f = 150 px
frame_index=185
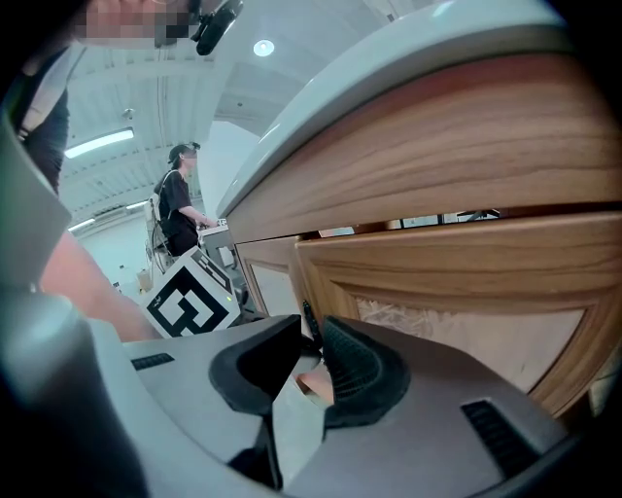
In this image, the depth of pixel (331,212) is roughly 11.5 centimetres.
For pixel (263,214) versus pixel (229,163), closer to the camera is pixel (263,214).
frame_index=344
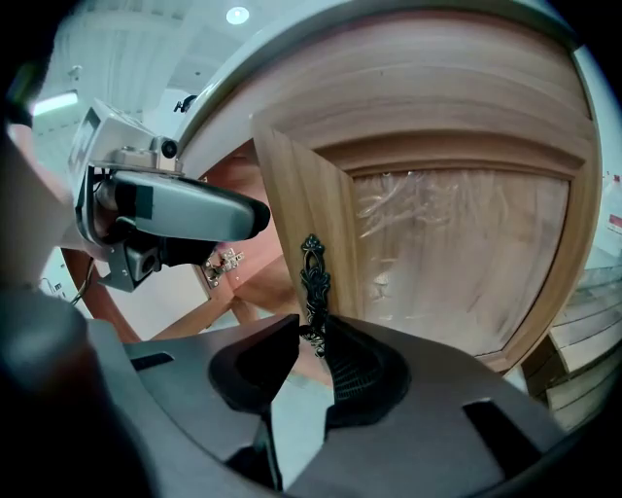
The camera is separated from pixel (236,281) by 35.6 centimetres.
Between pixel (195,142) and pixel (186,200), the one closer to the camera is pixel (186,200).
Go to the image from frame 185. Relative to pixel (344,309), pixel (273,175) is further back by 2.1 centimetres.
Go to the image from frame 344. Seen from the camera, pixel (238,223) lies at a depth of 8.4 centimetres.
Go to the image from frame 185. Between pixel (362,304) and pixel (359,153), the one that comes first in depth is pixel (359,153).
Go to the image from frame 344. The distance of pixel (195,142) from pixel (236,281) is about 32.1 centimetres.
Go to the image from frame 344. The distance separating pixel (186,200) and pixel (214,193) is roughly 1.6 centimetres.
